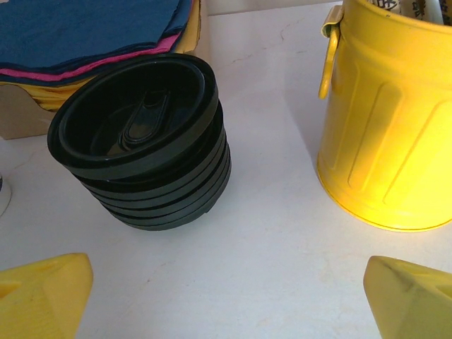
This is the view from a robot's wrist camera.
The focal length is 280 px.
Would the tool's pointing direction hit within 2 inches of the yellow tin at pixel (388, 120)? (Y/N)
=> N
How much does the wrist need to advance for the fingertips to be even with the yellow tin at pixel (388, 120)? (Unit: inches)
=> around 1.6 inches
